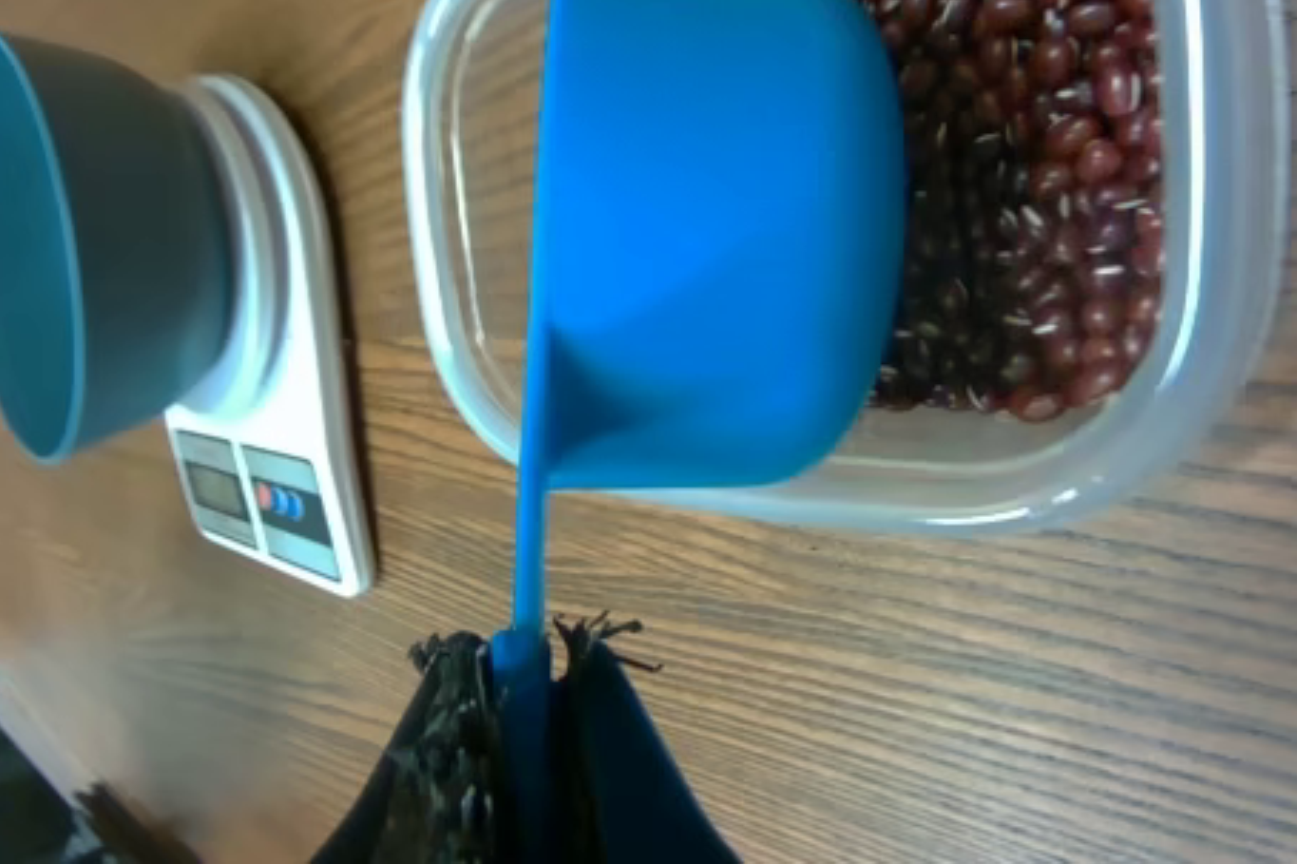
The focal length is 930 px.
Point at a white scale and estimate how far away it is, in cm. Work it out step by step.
Position in the image: (260, 423)
Endpoints: (215, 78), (280, 567)
Size in pixels = sqrt((280 - 215)^2 + (567 - 78)^2) = 493 px
Actual size ≈ 21.6 cm
Depth = focal length * actual size / size in pixels = 930 * 21.6 / 493 = 40.7 cm
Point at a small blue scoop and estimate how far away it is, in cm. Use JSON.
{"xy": [722, 124], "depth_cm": 11.5}
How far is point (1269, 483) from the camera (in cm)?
16.6
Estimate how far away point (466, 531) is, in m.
0.342
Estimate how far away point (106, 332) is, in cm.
31.1
